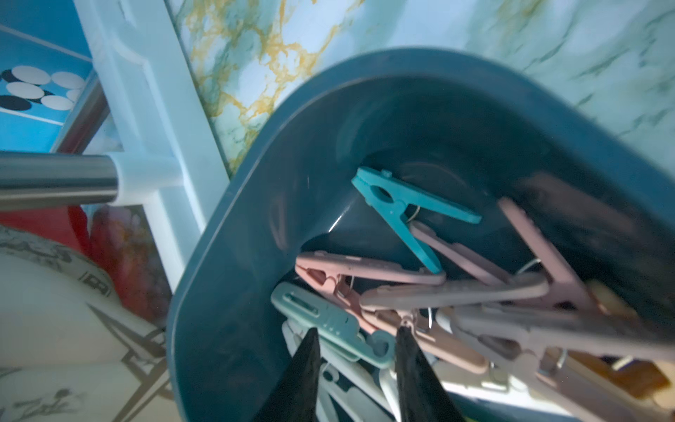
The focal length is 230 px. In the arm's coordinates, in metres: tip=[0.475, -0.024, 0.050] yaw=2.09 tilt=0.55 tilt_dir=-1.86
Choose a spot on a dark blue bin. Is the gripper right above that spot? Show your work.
Dark blue bin: at (226, 256)
Spot straight below the gripper: (367, 317)
Offset right in the image: about -0.043 m
Offset up in the image: about 0.034 m
Image right, in the arm's axes = (cos(yaw), sin(yaw)) = (cos(2.09), sin(2.09)) = (-0.496, 0.868)
Image up, in the arm's axes = (-sin(yaw), cos(yaw)) = (-0.868, -0.496)
Move = offset right * image right + offset up * image up = -0.043 * (-0.496, 0.868) + 0.034 * (-0.868, -0.496) = (-0.008, -0.054) m
New position = tip + move = (0.475, -0.024) + (-0.008, -0.054) = (0.467, -0.078) m
Length of the move = sqrt((-0.008)^2 + (-0.054)^2) = 0.055 m
Lined up (within 0.02 m)? 0.055 >= 0.02, so no
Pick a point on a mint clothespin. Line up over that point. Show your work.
Mint clothespin: at (325, 320)
Spot straight below the gripper: (367, 317)
Offset right in the image: about -0.020 m
Offset up in the image: about -0.002 m
Image right, in the arm's axes = (cos(yaw), sin(yaw)) = (cos(2.09), sin(2.09)) = (-0.496, 0.868)
Image up, in the arm's axes = (-sin(yaw), cos(yaw)) = (-0.868, -0.496)
Move = offset right * image right + offset up * image up = -0.020 * (-0.496, 0.868) + (-0.002) * (-0.868, -0.496) = (0.012, -0.016) m
New position = tip + move = (0.475, -0.024) + (0.012, -0.016) = (0.487, -0.040) m
Length of the move = sqrt(0.012^2 + (-0.016)^2) = 0.02000 m
Lined up to begin with (within 0.02 m)? 0.02000 >= 0.02, so no
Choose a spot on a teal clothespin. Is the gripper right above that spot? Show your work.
Teal clothespin: at (398, 212)
Spot straight below the gripper: (367, 317)
Offset right in the image: about 0.013 m
Offset up in the image: about 0.048 m
Image right, in the arm's axes = (cos(yaw), sin(yaw)) = (cos(2.09), sin(2.09)) = (-0.496, 0.868)
Image up, in the arm's axes = (-sin(yaw), cos(yaw)) = (-0.868, -0.496)
Move = offset right * image right + offset up * image up = 0.013 * (-0.496, 0.868) + 0.048 * (-0.868, -0.496) = (-0.048, -0.013) m
New position = tip + move = (0.475, -0.024) + (-0.048, -0.013) = (0.427, -0.037) m
Length of the move = sqrt((-0.048)^2 + (-0.013)^2) = 0.050 m
Lined up (within 0.02 m)? 0.050 >= 0.02, so no
